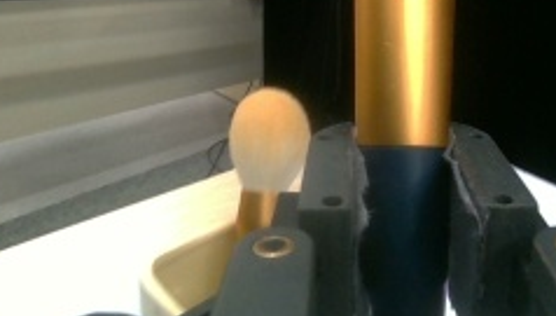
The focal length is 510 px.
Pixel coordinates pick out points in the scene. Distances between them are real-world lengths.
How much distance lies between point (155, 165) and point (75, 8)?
62.5 centimetres

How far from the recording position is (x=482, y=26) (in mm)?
1077

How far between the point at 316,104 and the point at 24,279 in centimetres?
113.0

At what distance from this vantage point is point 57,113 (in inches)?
57.21

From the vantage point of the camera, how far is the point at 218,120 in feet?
6.915

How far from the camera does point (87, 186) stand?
1.654 m

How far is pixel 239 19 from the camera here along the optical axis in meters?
1.735

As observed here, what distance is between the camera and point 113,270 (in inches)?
16.05

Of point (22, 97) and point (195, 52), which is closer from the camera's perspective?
point (22, 97)

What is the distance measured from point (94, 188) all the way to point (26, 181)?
184 mm

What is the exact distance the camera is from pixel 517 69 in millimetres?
1048

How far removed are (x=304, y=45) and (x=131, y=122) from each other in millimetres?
861

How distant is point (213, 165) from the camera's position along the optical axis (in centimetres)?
187.1

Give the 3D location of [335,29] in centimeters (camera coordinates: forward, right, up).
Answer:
(133.9, 15.6, 34.5)

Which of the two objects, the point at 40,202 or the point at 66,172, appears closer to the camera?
the point at 40,202

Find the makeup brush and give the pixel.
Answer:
(402, 15)

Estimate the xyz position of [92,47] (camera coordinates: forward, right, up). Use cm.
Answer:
(143.7, -49.4, 29.9)
